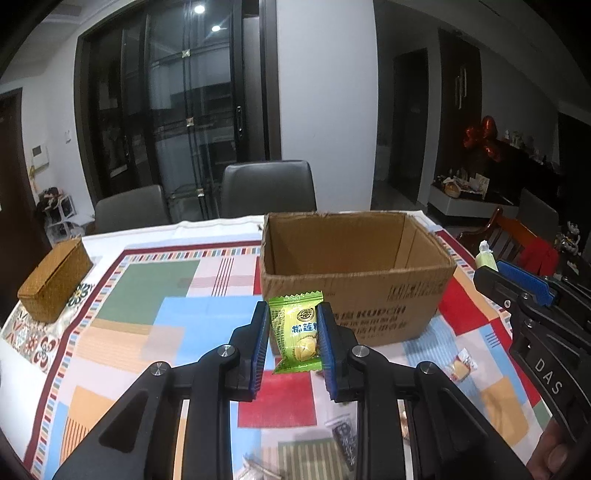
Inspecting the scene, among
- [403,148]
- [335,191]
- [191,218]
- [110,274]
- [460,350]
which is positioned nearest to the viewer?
[460,350]

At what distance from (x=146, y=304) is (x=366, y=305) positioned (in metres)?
0.401

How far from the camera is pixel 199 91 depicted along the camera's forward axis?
1.076 m

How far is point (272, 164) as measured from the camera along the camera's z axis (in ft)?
2.869

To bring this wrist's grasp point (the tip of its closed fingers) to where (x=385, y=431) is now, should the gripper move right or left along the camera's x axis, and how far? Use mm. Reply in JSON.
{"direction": "right", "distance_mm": 24}

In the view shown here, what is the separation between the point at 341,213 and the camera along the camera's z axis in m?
0.335

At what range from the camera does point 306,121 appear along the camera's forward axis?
1.149 meters

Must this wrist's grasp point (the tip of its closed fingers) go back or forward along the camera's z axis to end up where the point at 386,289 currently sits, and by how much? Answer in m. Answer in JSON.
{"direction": "forward", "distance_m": 0.095}

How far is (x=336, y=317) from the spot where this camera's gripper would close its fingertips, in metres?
0.134

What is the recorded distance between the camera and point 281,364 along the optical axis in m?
0.109

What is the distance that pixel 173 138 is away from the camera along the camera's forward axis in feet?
4.054

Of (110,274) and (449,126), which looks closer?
(110,274)

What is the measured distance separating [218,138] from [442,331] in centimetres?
148.2

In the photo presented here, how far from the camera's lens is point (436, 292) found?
0.236m

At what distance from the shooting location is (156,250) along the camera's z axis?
0.546 m

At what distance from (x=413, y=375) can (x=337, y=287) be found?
0.157m

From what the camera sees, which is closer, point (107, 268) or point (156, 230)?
point (107, 268)

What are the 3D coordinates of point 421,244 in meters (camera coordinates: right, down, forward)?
(0.192, -0.010, 0.300)

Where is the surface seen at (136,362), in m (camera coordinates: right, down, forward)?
(-0.250, 0.178, 0.268)

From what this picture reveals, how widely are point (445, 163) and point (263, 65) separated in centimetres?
211.7

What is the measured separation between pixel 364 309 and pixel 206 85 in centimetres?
149.9

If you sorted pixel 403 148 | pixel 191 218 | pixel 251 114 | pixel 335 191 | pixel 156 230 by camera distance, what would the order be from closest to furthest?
pixel 156 230
pixel 251 114
pixel 335 191
pixel 191 218
pixel 403 148

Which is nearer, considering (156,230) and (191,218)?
(156,230)

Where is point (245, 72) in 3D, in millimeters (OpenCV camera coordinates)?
(-284, -1080, 1041)

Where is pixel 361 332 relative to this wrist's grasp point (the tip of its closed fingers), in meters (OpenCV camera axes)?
(0.089, 0.071, 0.140)

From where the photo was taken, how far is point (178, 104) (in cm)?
110.4

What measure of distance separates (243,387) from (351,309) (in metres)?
0.199
